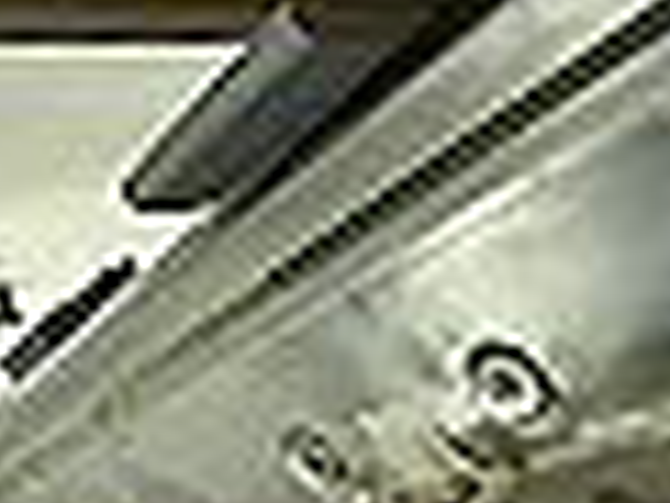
* **the spot at pixel x=407, y=296 z-depth (inches):** 8
* **distance between the spot at pixel x=340, y=486 and the spot at pixel x=407, y=296 (inches):** 3
* **distance between the spot at pixel x=351, y=95 and the small metal latch at x=429, y=475 (inches):** 3
